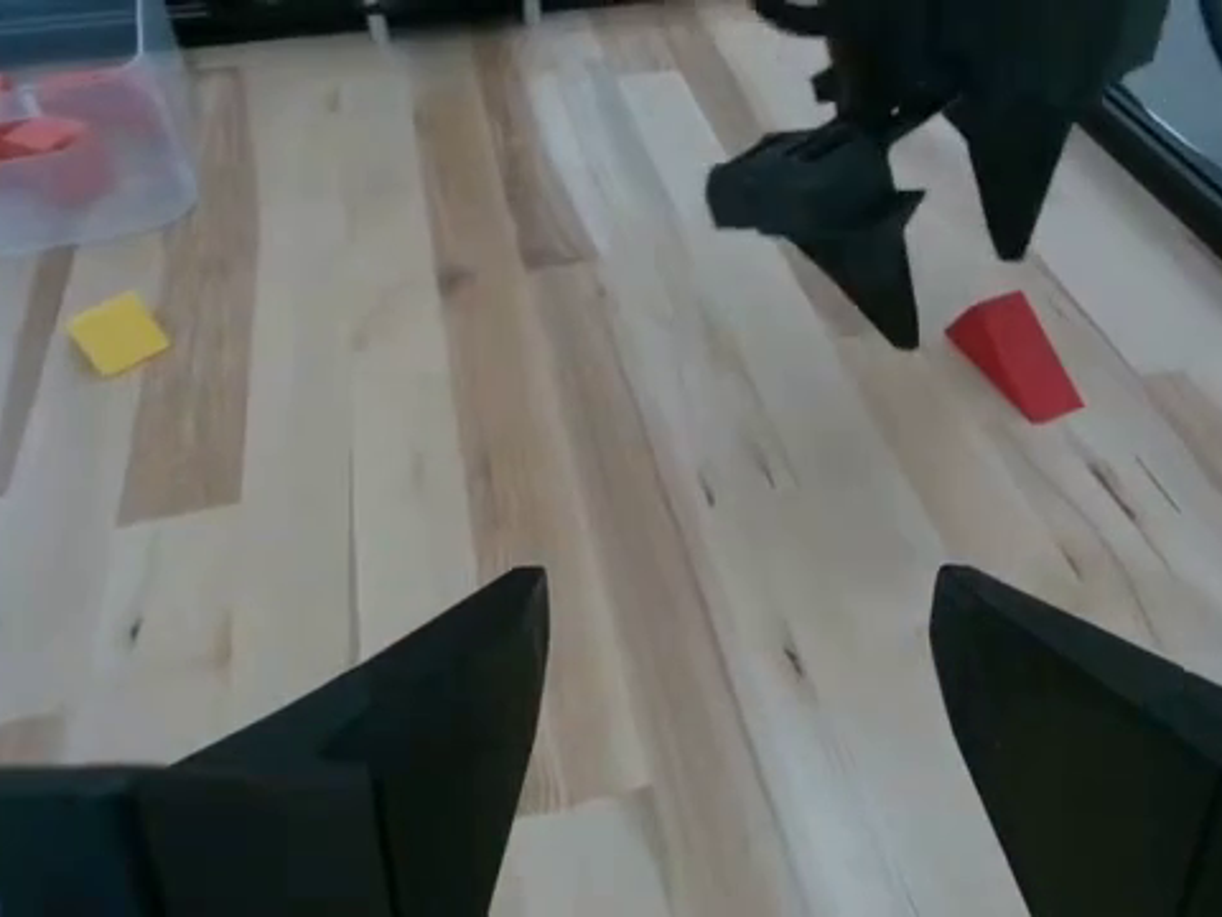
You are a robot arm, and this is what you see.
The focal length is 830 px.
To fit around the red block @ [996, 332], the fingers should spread 2.9 cm.
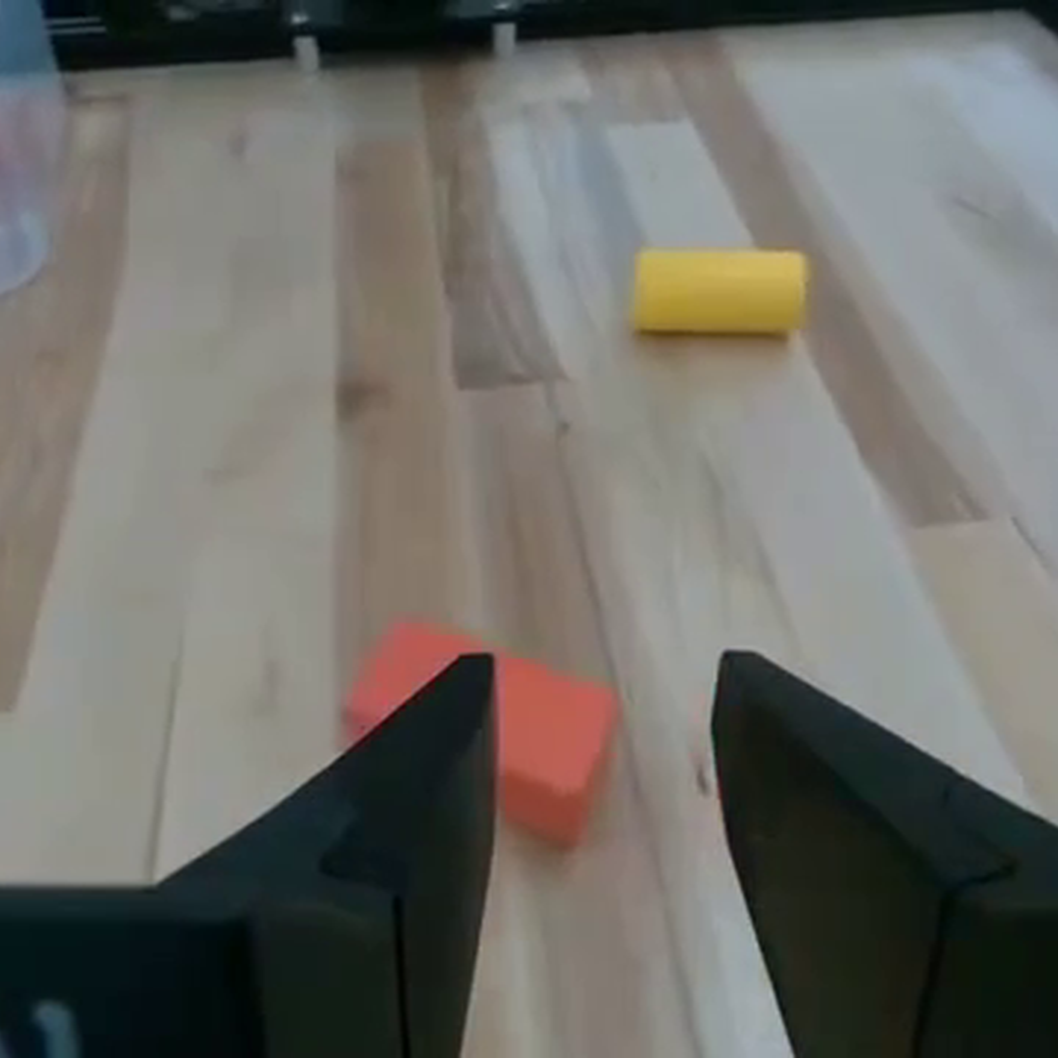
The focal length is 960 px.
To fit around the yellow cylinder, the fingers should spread 2.9 cm.
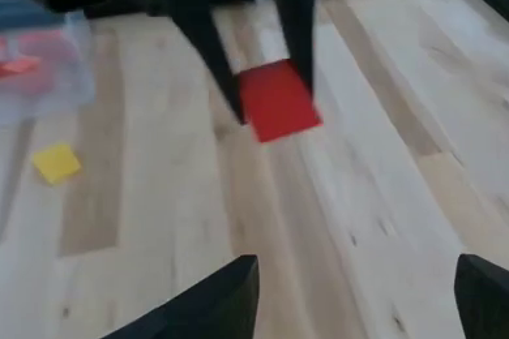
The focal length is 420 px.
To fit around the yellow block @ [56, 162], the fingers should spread 3.1 cm.
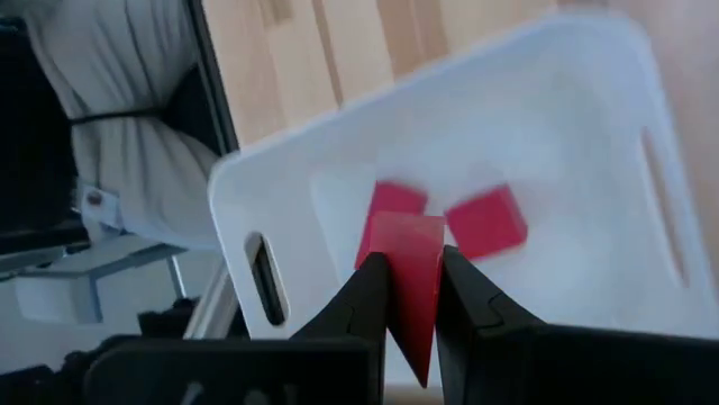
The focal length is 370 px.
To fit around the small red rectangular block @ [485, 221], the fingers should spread 3.6 cm.
